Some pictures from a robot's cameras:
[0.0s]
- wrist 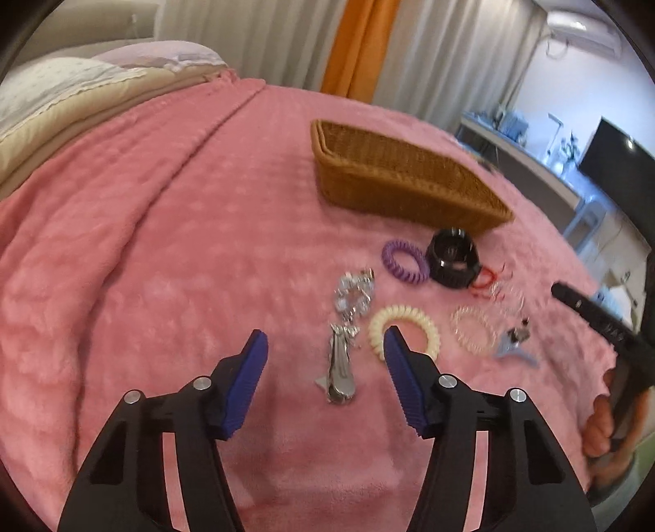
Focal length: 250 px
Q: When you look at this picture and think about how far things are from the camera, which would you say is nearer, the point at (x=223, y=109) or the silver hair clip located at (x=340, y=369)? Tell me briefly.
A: The silver hair clip located at (x=340, y=369) is the nearer one.
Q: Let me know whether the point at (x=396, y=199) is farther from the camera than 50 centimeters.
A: No
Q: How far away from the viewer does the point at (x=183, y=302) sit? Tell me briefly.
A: About 14.6 centimeters from the camera.
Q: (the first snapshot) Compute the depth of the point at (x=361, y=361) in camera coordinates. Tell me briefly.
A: Around 15.2 centimeters.
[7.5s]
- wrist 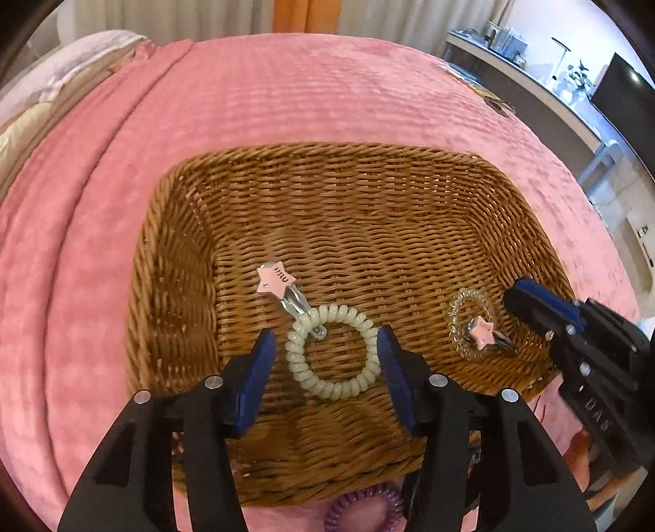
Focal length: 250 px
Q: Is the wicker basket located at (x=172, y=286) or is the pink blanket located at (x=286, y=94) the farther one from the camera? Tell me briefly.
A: the pink blanket
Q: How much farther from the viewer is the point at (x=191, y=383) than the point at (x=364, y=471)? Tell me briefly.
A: Close to 3.0 centimeters.
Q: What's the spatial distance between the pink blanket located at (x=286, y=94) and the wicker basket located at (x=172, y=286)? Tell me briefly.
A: The distance is about 34.3 centimeters.
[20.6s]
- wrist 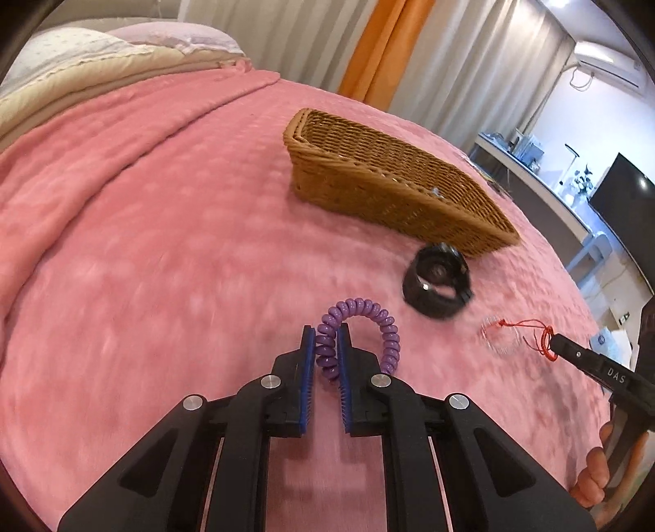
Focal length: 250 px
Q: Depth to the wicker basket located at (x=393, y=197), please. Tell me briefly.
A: 20.8 centimeters, roughly.
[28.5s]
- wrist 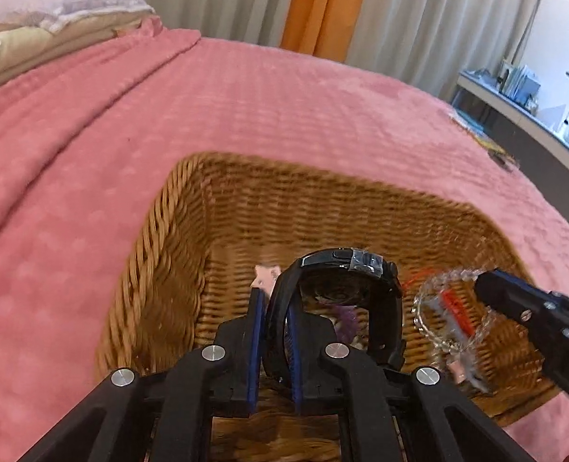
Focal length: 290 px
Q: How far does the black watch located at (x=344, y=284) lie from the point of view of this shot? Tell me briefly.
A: It's about 12.2 centimeters away.
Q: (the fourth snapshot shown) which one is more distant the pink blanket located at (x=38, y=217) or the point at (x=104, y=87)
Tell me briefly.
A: Probably the point at (x=104, y=87).
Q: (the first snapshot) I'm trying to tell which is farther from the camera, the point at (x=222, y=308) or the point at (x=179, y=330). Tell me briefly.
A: The farther one is the point at (x=222, y=308).
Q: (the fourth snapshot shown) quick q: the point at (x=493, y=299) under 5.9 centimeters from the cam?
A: No
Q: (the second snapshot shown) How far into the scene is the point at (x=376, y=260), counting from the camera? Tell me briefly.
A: Roughly 17.8 centimeters.
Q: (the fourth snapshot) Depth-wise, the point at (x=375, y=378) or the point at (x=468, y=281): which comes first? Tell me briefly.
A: Should be the point at (x=375, y=378).
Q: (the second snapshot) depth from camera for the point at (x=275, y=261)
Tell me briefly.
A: About 16.8 centimeters from the camera.
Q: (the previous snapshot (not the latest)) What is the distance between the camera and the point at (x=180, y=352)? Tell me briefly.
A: Looks like 10.4 centimeters.
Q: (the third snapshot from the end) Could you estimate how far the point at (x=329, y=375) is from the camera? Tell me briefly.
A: 13.5 centimeters or so.
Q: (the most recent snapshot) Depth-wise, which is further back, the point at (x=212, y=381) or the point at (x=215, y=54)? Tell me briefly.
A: Looks like the point at (x=215, y=54).
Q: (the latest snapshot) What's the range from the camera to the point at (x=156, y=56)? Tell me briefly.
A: Estimated at 56.8 centimeters.
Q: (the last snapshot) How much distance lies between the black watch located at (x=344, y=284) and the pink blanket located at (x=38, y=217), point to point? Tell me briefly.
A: Best guess: 24.2 centimeters.
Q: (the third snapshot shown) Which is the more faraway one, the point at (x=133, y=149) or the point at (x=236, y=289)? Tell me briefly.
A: My answer is the point at (x=133, y=149).
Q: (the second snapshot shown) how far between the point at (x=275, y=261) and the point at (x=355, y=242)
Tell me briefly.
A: It's about 5.9 centimeters.
